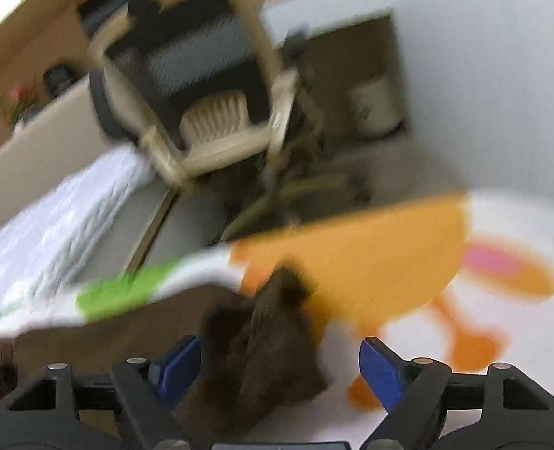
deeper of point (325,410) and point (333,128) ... point (333,128)
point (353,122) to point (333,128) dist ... 4.0 inches
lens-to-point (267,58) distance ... 33.5 inches
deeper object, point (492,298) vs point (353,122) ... point (353,122)
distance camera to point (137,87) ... 35.4 inches
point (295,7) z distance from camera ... 44.3 inches
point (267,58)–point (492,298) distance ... 33.0 inches
